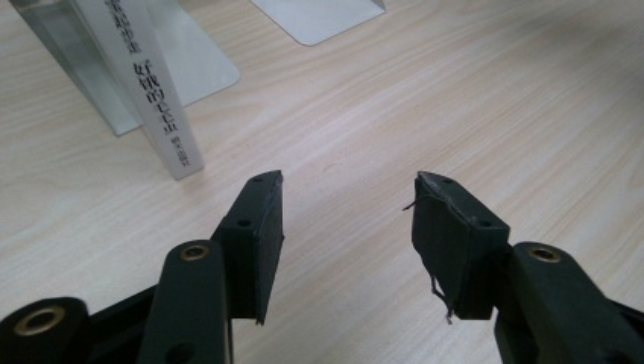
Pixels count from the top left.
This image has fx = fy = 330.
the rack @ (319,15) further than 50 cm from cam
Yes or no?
no

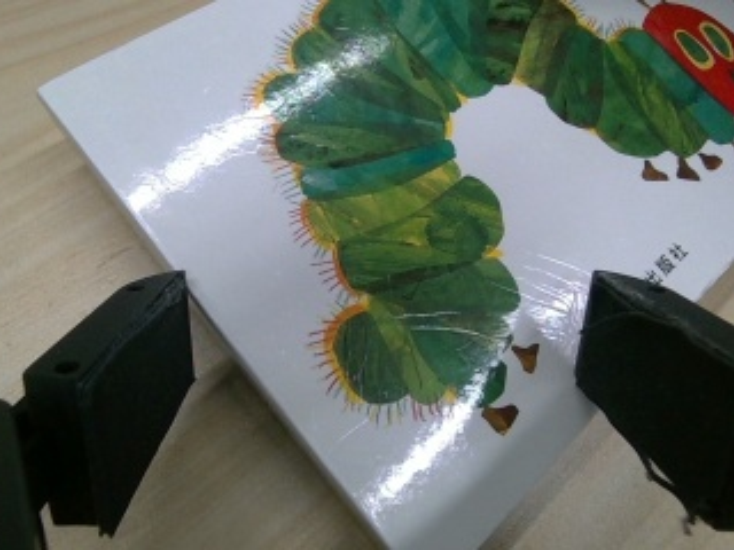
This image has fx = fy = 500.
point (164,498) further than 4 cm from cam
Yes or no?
yes

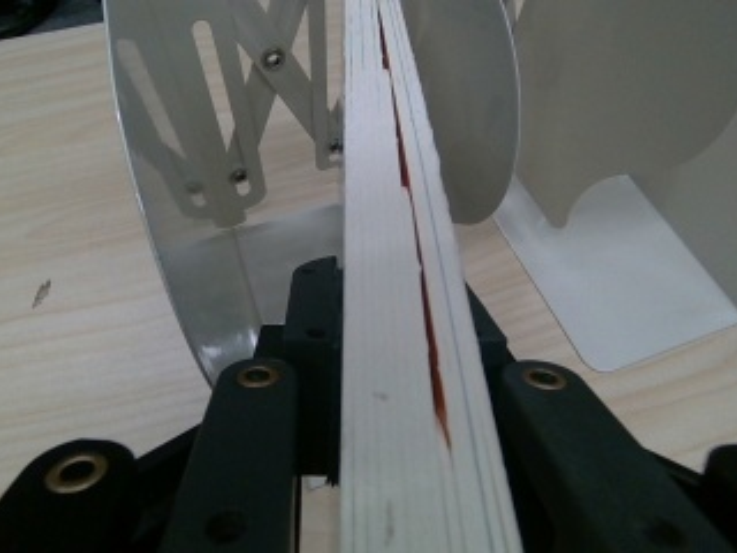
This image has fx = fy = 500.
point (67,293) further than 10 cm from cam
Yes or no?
yes

